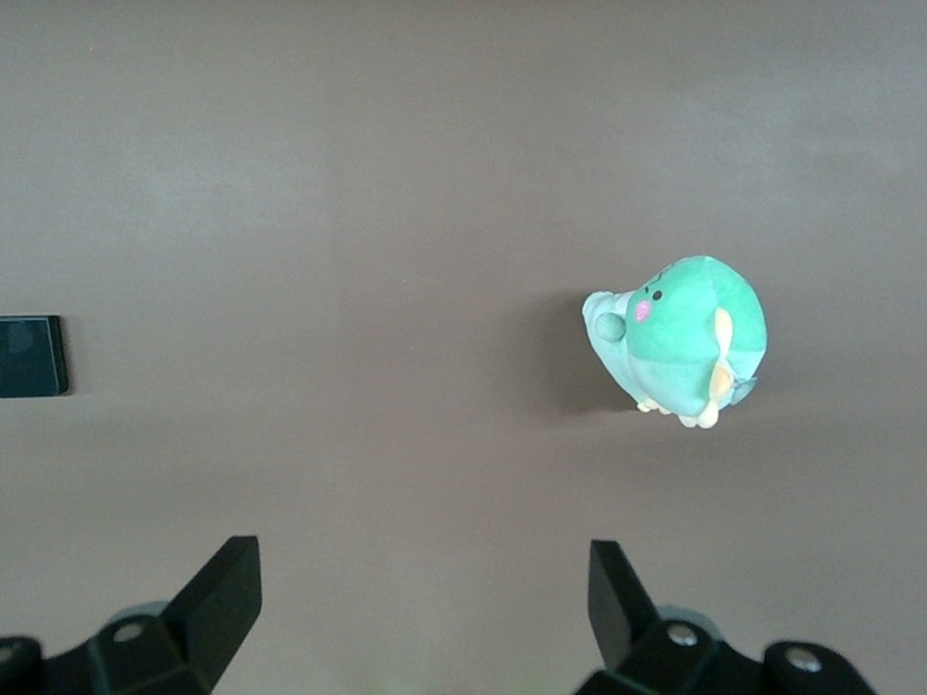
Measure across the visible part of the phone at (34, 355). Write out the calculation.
Actual size: about 8.5 cm
Edges: (34, 316), (34, 397)
Size in the image = 397 - 316 = 81 px
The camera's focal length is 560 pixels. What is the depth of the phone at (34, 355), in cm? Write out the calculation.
Depth = focal length * actual size / size in the image = 560 * 8.5 / 81 = 58.8 cm
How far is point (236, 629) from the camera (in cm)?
13.3
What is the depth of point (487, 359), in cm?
59.0
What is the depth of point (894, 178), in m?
0.564
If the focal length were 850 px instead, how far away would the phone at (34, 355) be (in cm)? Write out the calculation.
Depth = focal length * actual size / size in the image = 850 * 8.5 / 81 = 89.2 cm
